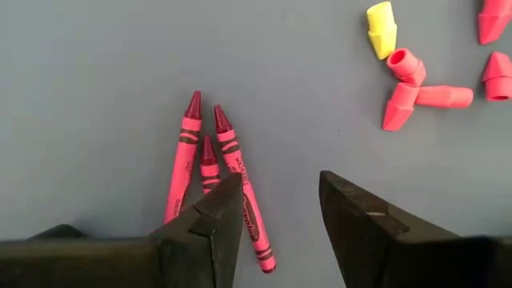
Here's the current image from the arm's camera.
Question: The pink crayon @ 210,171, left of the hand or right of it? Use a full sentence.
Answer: The lateral correction needed for the pink crayon @ 210,171 is to the left.

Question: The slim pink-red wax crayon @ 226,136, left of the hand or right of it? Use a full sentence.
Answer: The lateral correction needed for the slim pink-red wax crayon @ 226,136 is to the left.

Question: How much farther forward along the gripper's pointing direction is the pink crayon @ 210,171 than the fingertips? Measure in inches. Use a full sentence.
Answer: Along where the gripper points, the separation between its tips and the pink crayon @ 210,171 is 0.6 in.

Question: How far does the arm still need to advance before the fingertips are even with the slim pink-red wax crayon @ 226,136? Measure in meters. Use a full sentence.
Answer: Depth-wise, along the approach, the slim pink-red wax crayon @ 226,136 lies in front of the fingers by 0.019 m.

